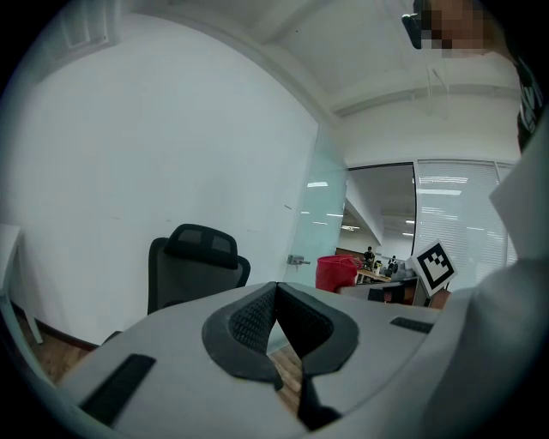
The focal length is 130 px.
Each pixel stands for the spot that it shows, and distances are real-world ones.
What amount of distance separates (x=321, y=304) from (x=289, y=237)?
106.0 centimetres

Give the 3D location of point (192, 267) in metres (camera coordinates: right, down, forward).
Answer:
(-0.410, 0.248, 0.561)

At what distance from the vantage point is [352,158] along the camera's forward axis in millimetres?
1643

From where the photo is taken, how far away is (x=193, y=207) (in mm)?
646

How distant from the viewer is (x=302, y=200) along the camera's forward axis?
1178 millimetres

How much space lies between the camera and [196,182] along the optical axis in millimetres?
644

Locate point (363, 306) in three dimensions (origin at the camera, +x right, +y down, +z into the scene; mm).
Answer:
(54, 53, 60)

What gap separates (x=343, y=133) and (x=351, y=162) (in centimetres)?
63.6

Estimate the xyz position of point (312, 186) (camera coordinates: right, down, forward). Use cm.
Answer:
(37.9, -32.1, 124.6)

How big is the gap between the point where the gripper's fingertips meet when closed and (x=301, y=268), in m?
1.128

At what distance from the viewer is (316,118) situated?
1.310m

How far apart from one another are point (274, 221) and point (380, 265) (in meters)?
3.544

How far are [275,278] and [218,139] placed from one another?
1.124m

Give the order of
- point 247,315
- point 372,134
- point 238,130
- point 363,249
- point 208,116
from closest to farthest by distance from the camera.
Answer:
point 247,315 < point 208,116 < point 238,130 < point 372,134 < point 363,249

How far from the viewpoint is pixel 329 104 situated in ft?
5.351

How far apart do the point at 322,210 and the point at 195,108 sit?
4.548 feet

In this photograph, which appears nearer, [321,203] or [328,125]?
[321,203]

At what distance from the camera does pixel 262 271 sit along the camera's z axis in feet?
3.151

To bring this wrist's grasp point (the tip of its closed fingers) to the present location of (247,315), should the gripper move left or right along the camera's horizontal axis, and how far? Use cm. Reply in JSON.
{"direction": "left", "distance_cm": 2.5}

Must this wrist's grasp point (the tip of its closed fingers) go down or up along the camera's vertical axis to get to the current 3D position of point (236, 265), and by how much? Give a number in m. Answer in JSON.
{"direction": "down", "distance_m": 0.180}

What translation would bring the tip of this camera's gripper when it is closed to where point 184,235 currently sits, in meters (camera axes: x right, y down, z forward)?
(-0.427, 0.025, 0.416)

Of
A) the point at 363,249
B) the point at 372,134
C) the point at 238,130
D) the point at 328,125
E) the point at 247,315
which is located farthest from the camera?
the point at 363,249

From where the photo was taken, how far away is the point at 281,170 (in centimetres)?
101.9

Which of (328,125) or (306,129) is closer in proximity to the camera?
(306,129)

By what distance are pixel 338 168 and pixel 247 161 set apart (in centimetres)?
128.0

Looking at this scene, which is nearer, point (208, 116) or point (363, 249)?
point (208, 116)

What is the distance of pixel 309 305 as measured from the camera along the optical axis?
0.230ft
